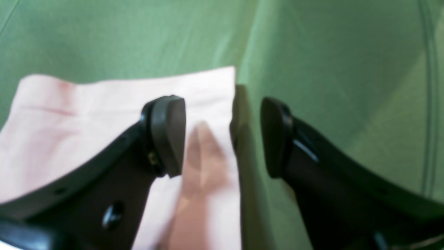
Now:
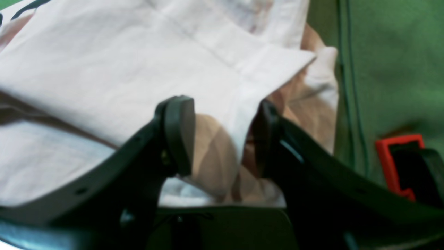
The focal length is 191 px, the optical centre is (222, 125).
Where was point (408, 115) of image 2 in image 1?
out of view
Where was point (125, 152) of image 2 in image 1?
on the gripper
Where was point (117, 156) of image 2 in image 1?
on the gripper
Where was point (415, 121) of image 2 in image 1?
out of view
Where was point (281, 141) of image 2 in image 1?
on the gripper
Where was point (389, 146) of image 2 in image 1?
out of view
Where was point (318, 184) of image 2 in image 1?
on the gripper
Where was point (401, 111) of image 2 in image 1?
out of view
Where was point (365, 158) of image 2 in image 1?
out of view
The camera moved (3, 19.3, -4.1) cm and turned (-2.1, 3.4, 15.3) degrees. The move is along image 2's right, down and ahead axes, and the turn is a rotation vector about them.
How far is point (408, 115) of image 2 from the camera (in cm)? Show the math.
In image 1: out of view, so can't triangulate
Depth by eye ≈ 13.2 cm
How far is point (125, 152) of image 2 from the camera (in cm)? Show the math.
In image 1: it moves with the camera, so can't triangulate
Depth by eye ≈ 7.2 cm
